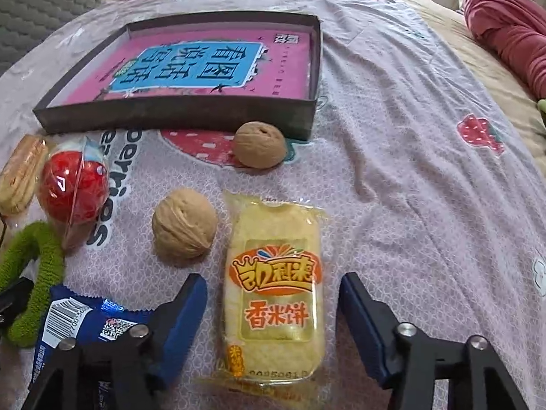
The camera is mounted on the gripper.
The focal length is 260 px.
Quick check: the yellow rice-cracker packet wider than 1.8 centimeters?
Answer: Yep
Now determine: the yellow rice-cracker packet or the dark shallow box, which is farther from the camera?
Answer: The dark shallow box
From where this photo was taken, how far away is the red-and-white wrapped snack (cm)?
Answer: 11.1 centimeters
